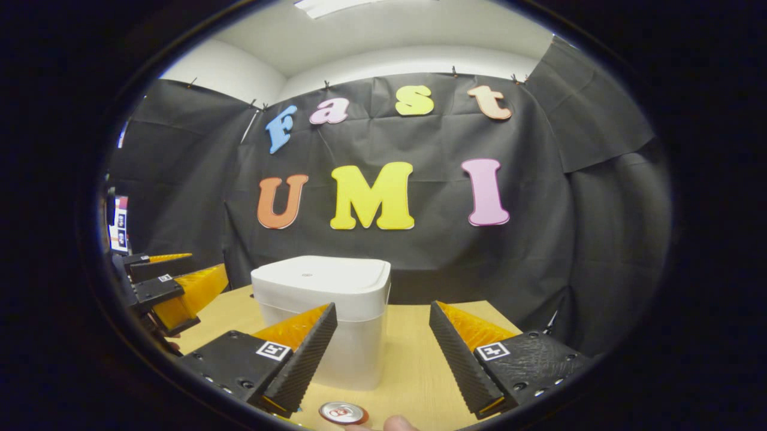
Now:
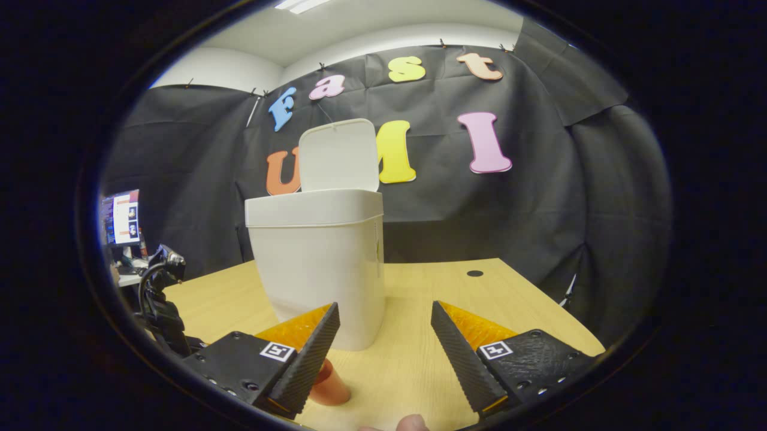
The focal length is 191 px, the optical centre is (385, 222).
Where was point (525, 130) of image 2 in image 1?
[526, 179]
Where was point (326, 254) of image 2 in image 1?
[350, 341]
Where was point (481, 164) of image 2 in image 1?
[480, 217]
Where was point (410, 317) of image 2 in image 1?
[408, 366]
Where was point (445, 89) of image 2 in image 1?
[452, 128]
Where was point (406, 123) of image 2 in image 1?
[409, 166]
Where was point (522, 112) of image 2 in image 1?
[525, 160]
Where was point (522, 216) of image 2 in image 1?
[512, 265]
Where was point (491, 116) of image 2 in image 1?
[495, 164]
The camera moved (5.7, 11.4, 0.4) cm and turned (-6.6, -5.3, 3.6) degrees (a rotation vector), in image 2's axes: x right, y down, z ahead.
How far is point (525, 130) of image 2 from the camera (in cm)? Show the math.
Match in image 1: (526, 179)
Lens distortion: too large to triangulate
Depth ≈ 51.6 cm
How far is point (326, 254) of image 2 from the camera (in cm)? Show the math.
Match in image 1: (350, 341)
Lens distortion: too large to triangulate
Depth ≈ 22.6 cm
